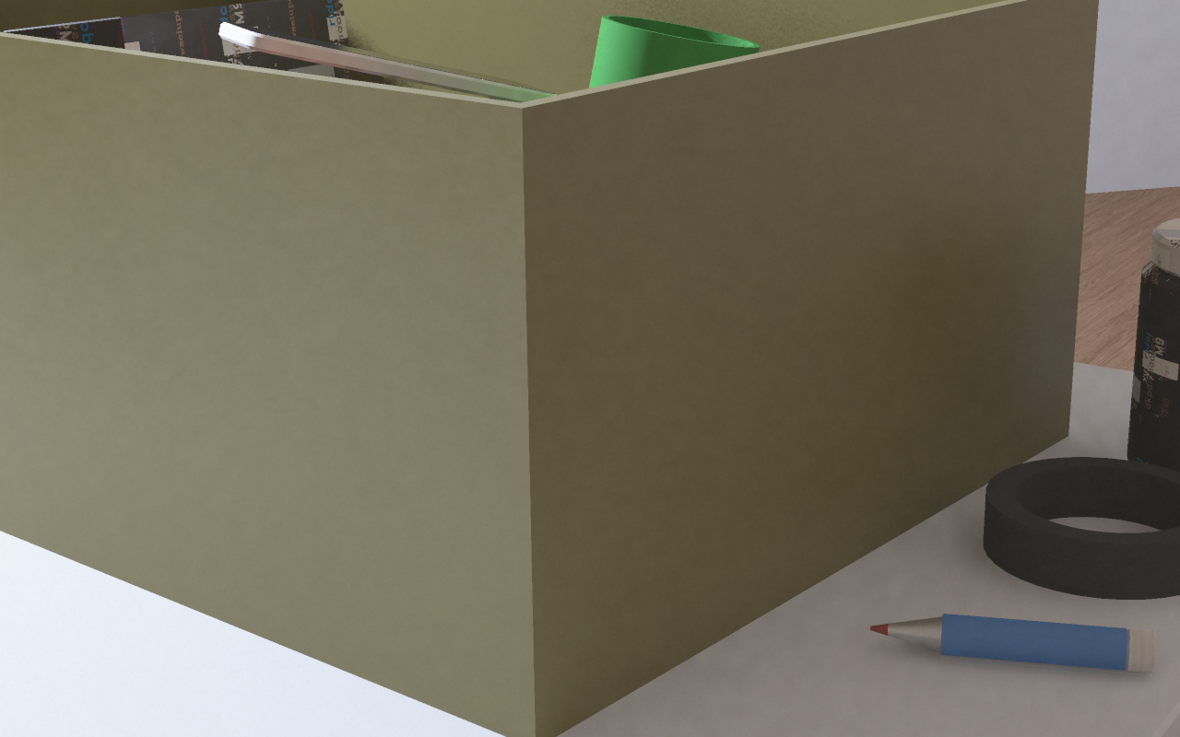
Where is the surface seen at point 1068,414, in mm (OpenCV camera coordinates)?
(235, 22, 943)

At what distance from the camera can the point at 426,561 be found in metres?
0.668

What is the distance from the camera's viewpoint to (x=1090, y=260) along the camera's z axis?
3.935 metres

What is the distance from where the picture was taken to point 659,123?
0.643m

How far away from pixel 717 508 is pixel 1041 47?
0.917 ft

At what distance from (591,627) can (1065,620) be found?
20.1cm

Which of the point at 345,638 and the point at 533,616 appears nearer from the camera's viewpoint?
the point at 533,616

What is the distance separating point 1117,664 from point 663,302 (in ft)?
0.707

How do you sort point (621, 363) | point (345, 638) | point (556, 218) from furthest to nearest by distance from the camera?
point (345, 638), point (621, 363), point (556, 218)

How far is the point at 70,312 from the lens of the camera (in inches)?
30.32

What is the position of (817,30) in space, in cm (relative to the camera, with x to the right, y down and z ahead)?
(11.5, -17.2, 97.6)

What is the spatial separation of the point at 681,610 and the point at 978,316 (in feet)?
0.743

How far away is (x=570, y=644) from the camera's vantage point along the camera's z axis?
0.659 m

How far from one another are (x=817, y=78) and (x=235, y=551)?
284 mm

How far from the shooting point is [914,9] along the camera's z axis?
938 millimetres

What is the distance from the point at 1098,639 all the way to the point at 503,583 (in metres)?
0.223

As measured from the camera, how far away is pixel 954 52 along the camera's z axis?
78.9cm

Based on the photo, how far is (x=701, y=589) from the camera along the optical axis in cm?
71.7

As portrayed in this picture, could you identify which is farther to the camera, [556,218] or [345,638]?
[345,638]

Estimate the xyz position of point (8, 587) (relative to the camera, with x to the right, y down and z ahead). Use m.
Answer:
(-0.238, 0.090, 0.788)

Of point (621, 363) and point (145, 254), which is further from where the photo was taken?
point (145, 254)

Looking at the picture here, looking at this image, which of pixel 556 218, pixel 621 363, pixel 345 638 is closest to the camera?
pixel 556 218

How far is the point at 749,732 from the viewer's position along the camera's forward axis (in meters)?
0.664
